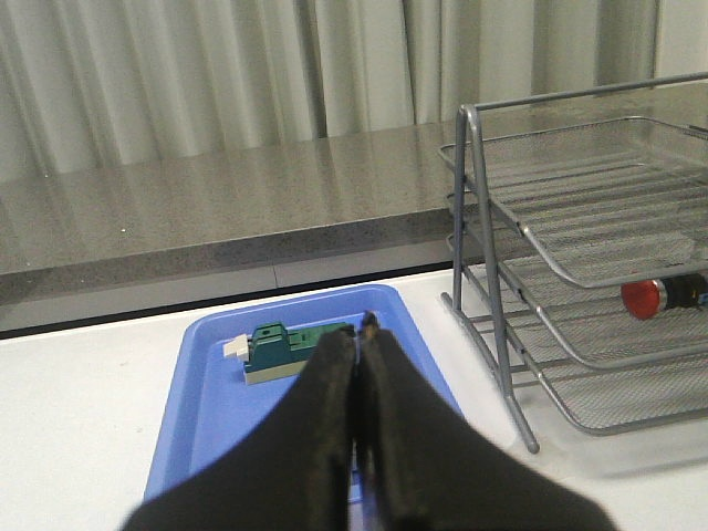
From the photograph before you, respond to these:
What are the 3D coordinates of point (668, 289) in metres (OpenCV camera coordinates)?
(0.239, 0.037, 0.416)

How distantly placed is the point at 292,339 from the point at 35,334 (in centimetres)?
40.9

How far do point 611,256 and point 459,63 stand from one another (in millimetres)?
936

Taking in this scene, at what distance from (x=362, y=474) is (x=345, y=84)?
4.122ft

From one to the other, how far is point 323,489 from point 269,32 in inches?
50.15

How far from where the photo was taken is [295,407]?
0.280ft

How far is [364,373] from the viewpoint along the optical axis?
106 mm

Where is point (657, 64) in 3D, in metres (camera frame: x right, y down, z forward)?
(0.722, -0.421, 1.306)

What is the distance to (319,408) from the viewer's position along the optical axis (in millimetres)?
85

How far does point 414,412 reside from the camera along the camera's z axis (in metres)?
0.08

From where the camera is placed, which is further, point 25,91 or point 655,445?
point 25,91

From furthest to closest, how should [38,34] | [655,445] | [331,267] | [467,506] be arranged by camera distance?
[38,34] → [331,267] → [655,445] → [467,506]

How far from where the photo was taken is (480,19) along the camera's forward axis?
4.197ft

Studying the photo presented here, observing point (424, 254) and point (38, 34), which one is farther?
point (38, 34)

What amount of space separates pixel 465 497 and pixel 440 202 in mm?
722

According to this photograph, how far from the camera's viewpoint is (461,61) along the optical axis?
50.38 inches

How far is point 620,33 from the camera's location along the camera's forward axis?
1.29 meters

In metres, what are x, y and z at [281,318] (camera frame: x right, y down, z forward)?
(-0.092, 0.096, 0.677)

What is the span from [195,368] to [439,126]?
0.86m

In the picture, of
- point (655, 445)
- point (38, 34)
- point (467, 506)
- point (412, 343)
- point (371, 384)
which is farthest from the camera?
point (38, 34)

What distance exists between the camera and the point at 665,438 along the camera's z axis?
446mm

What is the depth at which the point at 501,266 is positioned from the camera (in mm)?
479

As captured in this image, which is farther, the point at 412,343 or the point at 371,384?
the point at 412,343
